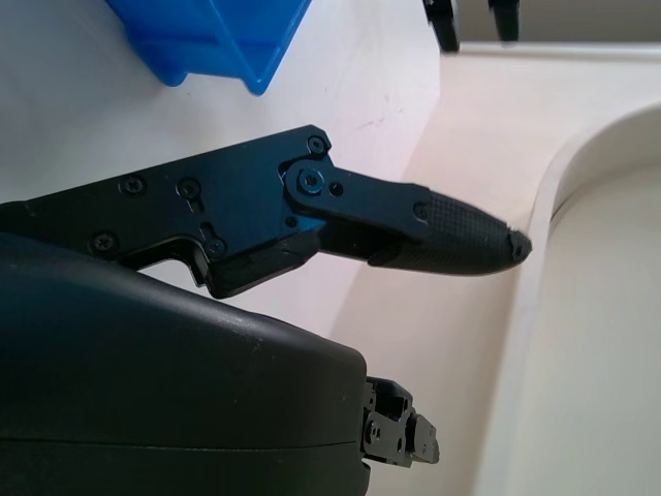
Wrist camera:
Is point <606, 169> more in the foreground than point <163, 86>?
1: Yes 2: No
2
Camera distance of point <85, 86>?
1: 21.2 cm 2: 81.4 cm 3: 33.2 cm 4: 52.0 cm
1
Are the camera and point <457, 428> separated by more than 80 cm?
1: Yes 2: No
2
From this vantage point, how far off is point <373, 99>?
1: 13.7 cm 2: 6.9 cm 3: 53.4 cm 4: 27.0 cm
3
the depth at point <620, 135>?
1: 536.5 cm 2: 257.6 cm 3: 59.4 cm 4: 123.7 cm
3
